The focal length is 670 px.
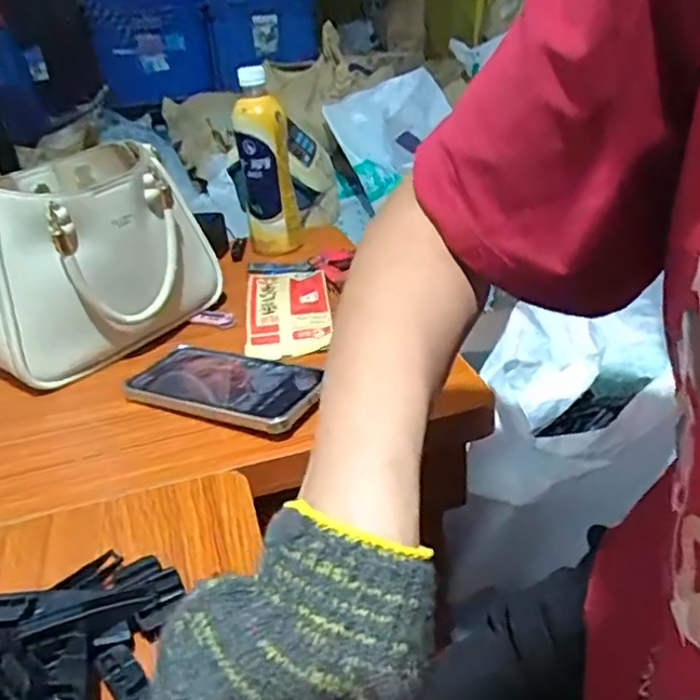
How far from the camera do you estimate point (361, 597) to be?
0.21 m

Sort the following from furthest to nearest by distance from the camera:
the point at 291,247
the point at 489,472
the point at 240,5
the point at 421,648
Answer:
1. the point at 240,5
2. the point at 291,247
3. the point at 489,472
4. the point at 421,648

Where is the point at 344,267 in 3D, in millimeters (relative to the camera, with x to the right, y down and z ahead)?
(-7, -97, 783)

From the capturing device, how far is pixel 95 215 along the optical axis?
1.823 ft

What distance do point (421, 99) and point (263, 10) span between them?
83.6 cm

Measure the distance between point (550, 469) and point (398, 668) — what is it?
0.32 m

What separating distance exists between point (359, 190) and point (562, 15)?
1.86 m

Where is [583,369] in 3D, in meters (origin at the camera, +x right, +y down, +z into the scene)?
(0.238, 0.020, 0.680)

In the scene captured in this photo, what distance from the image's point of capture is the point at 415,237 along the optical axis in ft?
1.04

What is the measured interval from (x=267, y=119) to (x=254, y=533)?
1.717 feet

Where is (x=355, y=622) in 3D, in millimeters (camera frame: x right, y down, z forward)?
(2, 86, 210)

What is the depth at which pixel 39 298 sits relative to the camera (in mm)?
567

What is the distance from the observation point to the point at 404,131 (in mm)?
1818

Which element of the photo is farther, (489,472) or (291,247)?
(291,247)

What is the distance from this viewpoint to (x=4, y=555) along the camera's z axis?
1.353ft

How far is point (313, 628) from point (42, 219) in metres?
0.44

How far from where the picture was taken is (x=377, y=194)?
1909mm

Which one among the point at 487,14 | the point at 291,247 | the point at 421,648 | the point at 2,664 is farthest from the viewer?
the point at 487,14

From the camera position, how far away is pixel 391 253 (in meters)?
0.32

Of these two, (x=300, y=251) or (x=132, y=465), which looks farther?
(x=300, y=251)

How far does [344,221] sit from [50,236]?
59.31 inches

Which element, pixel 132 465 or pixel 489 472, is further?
pixel 489 472

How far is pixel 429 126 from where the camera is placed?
183.0 centimetres
